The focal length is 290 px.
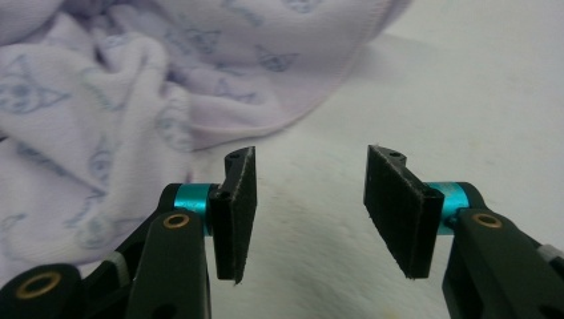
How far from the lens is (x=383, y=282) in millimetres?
120

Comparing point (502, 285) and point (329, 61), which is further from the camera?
point (329, 61)

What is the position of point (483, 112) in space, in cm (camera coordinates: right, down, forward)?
(11.9, -2.8, 16.9)

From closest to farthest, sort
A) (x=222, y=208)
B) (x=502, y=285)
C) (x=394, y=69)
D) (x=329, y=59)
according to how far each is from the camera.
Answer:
(x=502, y=285)
(x=222, y=208)
(x=329, y=59)
(x=394, y=69)

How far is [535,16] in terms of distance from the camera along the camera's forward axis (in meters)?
0.222

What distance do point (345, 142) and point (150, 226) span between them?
0.122 m

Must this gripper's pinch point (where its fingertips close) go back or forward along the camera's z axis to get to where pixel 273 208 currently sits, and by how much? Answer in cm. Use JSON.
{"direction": "forward", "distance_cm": 3.3}

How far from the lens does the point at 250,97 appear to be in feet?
0.597

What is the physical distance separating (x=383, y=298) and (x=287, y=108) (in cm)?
11.7

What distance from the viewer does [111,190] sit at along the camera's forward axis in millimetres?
119

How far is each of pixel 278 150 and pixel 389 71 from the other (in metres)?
0.100

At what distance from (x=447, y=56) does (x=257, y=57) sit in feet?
0.442

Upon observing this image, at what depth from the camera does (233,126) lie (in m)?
0.172

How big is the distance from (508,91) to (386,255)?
0.450 ft

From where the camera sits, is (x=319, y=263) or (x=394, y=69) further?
(x=394, y=69)

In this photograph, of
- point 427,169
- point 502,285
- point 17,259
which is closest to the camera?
point 502,285

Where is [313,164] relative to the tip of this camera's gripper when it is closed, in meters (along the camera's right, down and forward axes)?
(0.009, -0.004, 0.047)

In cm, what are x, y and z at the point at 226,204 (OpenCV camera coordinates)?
(-1.3, 1.1, 7.1)

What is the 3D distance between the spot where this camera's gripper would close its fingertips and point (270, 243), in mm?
42

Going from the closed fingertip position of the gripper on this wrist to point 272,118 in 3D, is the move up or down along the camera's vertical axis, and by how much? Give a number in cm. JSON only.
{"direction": "up", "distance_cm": 3.1}

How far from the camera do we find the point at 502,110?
6.64 inches

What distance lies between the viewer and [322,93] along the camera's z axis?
0.190 meters

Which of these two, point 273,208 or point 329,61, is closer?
point 273,208

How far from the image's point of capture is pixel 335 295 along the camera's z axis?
119 millimetres

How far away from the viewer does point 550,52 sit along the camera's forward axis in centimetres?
19.5

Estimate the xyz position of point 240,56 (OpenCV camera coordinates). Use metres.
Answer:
(-0.026, -0.064, 0.180)

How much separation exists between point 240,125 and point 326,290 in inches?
4.00
